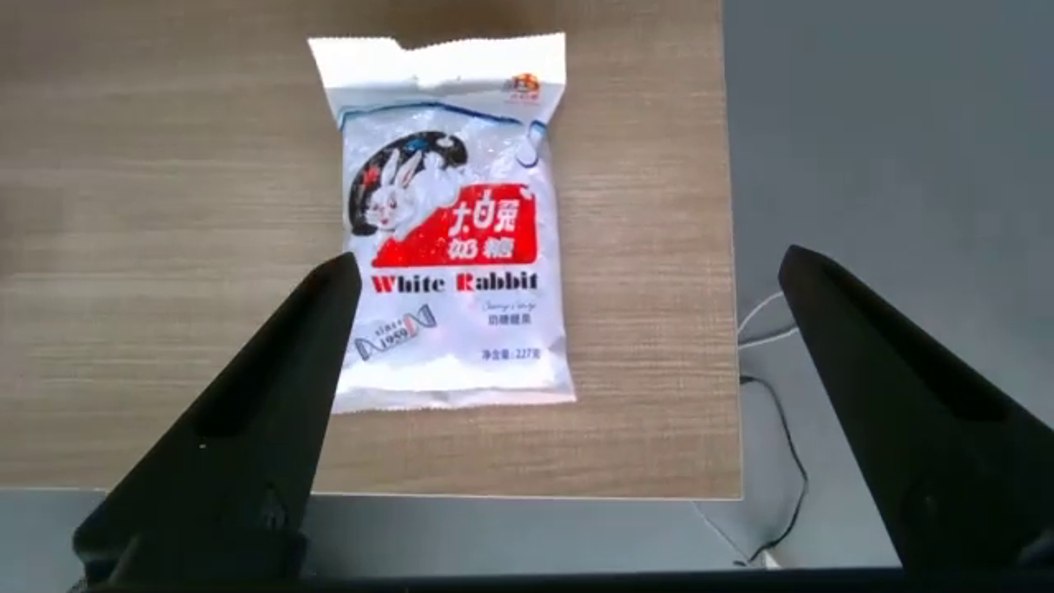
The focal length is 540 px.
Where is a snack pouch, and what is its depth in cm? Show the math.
Pixel: (445, 107)
Opposite edges: (437, 45), (447, 407)
Apparent span = sqrt((447 - 437)^2 + (407 - 45)^2) = 362 px
Physical span: about 19.7 cm
Distance = focal length * physical span / apparent span = 540 * 19.7 / 362 = 29.4 cm
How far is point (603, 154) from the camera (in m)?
0.324
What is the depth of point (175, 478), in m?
0.068
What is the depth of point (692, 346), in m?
0.309
